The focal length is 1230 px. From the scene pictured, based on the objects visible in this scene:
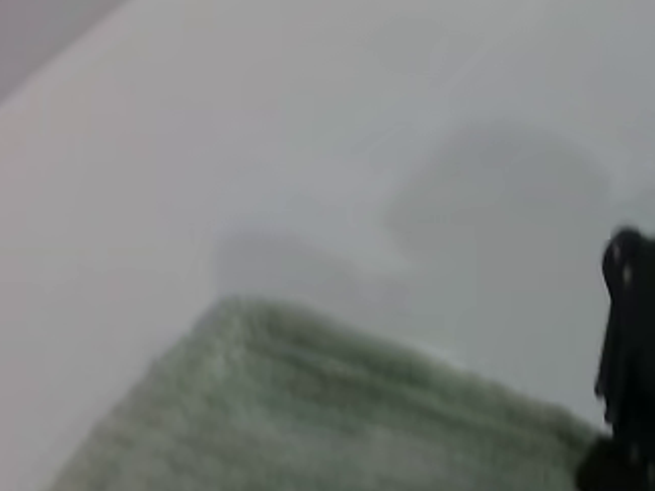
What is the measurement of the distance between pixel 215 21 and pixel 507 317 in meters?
0.206

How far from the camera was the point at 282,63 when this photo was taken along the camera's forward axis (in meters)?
0.532

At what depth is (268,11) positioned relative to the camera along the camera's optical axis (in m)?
0.562

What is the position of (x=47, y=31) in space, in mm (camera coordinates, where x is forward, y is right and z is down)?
(510, -111, -84)

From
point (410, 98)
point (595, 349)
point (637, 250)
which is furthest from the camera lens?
point (410, 98)

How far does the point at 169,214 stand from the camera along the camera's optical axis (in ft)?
1.475

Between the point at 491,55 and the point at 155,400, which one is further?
the point at 491,55

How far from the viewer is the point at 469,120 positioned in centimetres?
51.2

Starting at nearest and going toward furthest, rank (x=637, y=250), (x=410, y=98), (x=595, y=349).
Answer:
1. (x=637, y=250)
2. (x=595, y=349)
3. (x=410, y=98)

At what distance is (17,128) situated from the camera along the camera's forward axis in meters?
0.481

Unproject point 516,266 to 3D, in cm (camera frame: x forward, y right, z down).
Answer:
(44.6, 6.8, 0.8)

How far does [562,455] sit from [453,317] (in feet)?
0.231

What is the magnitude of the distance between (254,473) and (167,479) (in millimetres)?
25

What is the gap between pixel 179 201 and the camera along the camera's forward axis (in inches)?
17.95

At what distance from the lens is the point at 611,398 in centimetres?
32.9

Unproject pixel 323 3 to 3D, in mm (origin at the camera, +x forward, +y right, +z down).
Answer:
(571, -1, -109)

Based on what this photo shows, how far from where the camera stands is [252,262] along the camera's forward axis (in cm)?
43.5

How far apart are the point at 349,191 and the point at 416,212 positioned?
0.027 meters

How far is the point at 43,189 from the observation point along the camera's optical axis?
45.5 centimetres

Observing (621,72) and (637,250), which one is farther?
(621,72)

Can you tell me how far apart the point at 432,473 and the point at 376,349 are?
0.161 feet

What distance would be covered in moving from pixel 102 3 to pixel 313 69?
0.306 ft

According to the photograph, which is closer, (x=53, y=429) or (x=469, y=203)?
(x=53, y=429)
